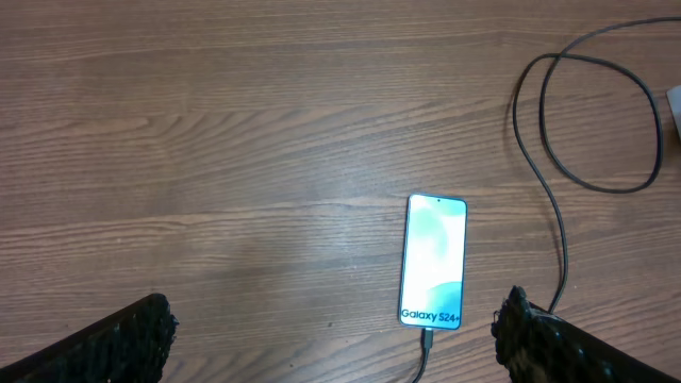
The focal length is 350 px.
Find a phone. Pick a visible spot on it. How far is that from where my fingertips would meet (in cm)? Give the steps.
Where the fingertips would meet: pixel (338, 314), depth ≈ 9.5 cm
Phone: pixel (431, 296), depth ≈ 41.3 cm
Ahead = object depth − fingertip depth = 41.3 − 9.5 = 31.8 cm
Right of the fingertips ≈ 10.8 cm
Down from the fingertips ≈ 9.1 cm
Straight-line distance = √(ahead² + right² + down²) = √(31.8² + 10.8² + 9.1²) = 34.8 cm
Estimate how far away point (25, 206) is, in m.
0.387
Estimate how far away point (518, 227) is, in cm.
44.8
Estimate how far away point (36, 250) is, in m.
0.381
